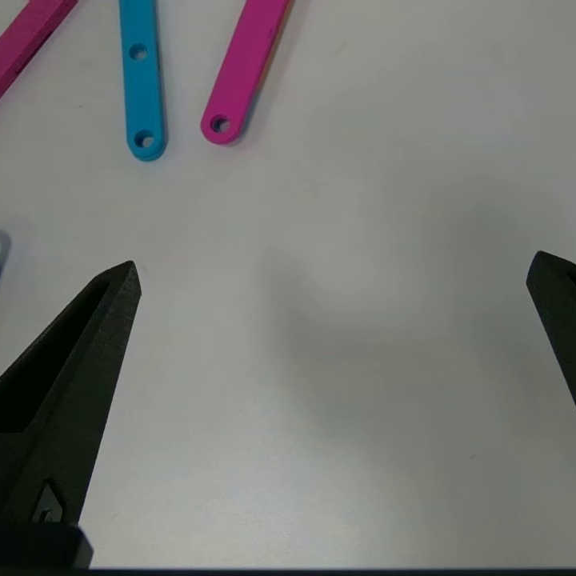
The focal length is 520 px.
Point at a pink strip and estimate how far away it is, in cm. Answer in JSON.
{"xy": [242, 70], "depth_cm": 25.1}
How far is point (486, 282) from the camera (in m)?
0.230
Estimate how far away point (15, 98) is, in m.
0.279
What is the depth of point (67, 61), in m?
0.280
